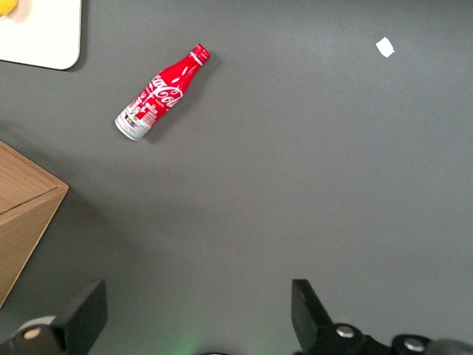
Question: Depth of the bottle from the viewer (cm)? Tell me briefly.
Answer: Roughly 48.5 cm.

Question: What's the real length of the bottle, longest dimension (cm)? Tell me briefly.
Answer: Somewhere around 18.5 cm.

Question: Before I do anything, I need to know how wide the bottle is. Report lengths in cm. Answer in a sentence.
Answer: My estimate is 5.1 cm.

